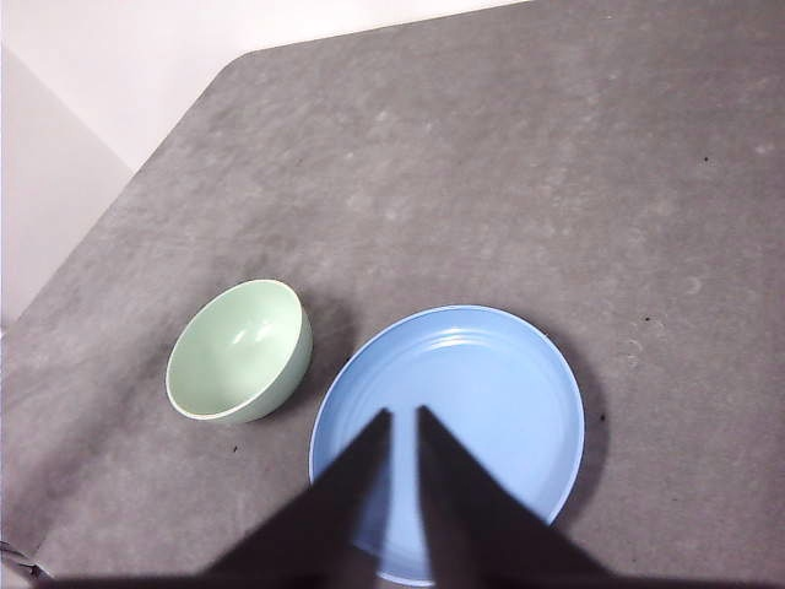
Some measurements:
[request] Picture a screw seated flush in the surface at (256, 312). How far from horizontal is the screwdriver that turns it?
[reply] 40°
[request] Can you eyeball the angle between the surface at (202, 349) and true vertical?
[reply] 16°
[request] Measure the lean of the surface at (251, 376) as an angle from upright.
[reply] 86°
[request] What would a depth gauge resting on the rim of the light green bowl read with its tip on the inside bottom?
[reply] 52 millimetres
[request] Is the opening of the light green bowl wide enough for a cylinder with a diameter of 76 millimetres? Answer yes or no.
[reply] yes
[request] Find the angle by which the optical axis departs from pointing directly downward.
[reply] 44°
